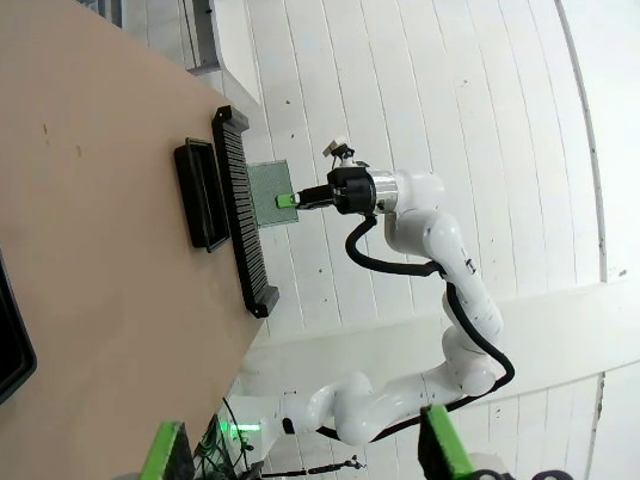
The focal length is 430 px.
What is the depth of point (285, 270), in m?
2.18
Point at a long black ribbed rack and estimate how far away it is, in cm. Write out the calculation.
Pixel: (229, 123)
Endpoints: (226, 106), (264, 316)
Apparent size = √((264 - 226)² + (316 - 106)²) = 213 px
Real size ≈ 48.1 cm
Depth = focal length · real size / apparent size = 430 · 48.1 / 213 = 97.1 cm
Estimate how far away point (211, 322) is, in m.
0.72
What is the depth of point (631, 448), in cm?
224.7
